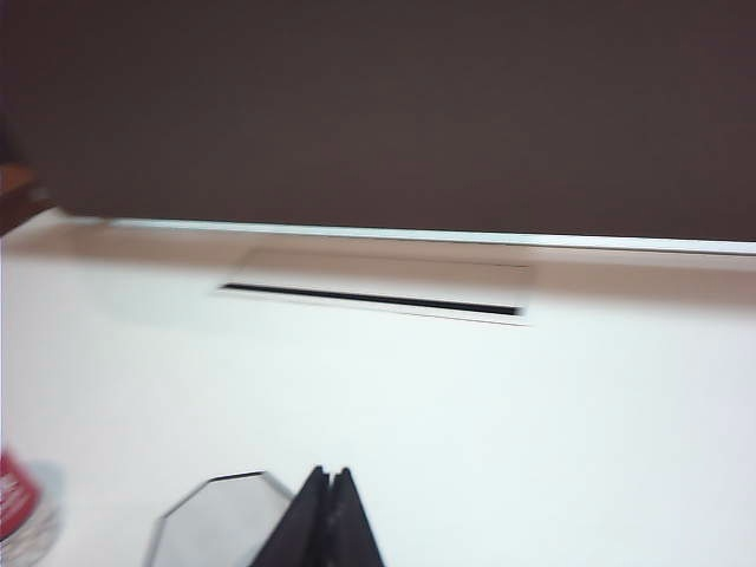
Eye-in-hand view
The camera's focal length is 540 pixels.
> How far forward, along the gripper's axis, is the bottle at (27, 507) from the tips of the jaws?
Around 171 mm forward.
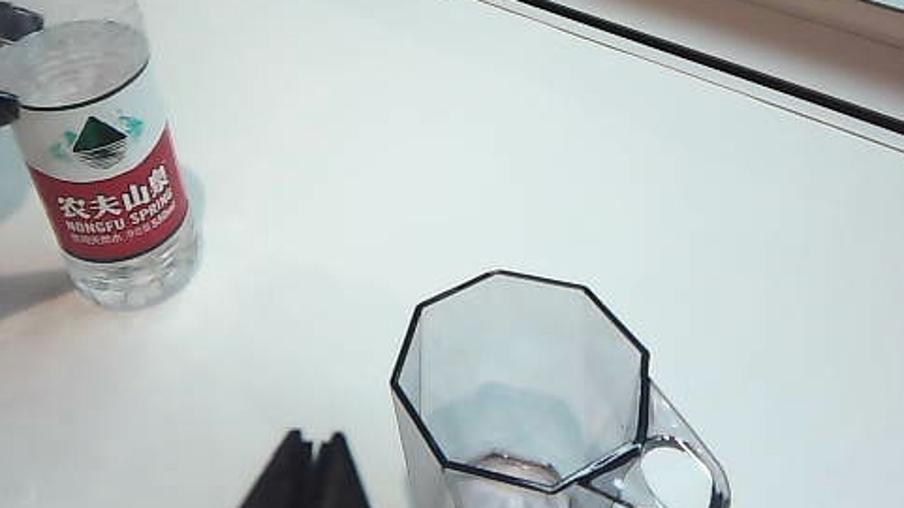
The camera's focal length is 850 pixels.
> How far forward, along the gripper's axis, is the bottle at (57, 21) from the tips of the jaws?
Around 221 mm forward.
